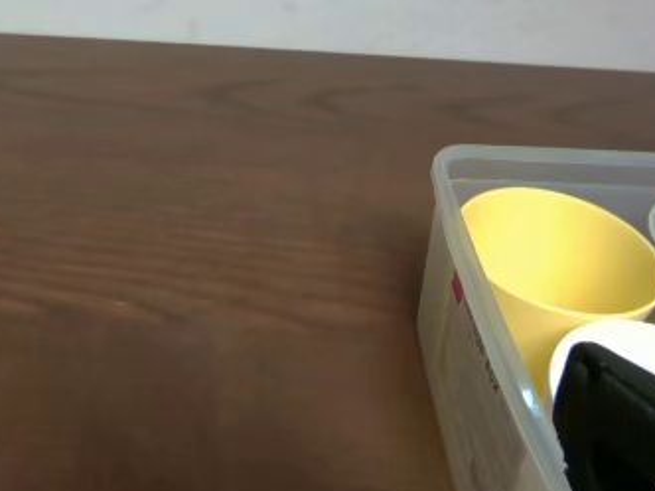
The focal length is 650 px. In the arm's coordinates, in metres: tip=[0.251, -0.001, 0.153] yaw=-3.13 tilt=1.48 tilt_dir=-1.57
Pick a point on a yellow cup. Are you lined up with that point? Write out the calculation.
Yellow cup: at (557, 263)
Spot straight below the gripper: below the picture
Offset right in the picture ≈ 0.145 m
Offset up in the picture ≈ 0.153 m
Picture right, in the arm's axes = (cos(yaw), sin(yaw)) = (cos(-3.13), sin(-3.13)) = (-1.000, -0.012)
Picture up, in the arm's axes = (-sin(yaw), cos(yaw)) = (0.012, -1.000)
Move = offset right · picture right + offset up · picture up = 0.145 · (-1.000, -0.012) + 0.153 · (0.012, -1.000) = (-0.143, -0.155) m
Goal = tip + move = (0.251, -0.001) + (-0.143, -0.155) = (0.108, -0.156) m
Length of the move = √((-0.143)² + (-0.155)²) = 0.211 m
Lined up (within 0.02 m)? 0.211 ≥ 0.02, so no
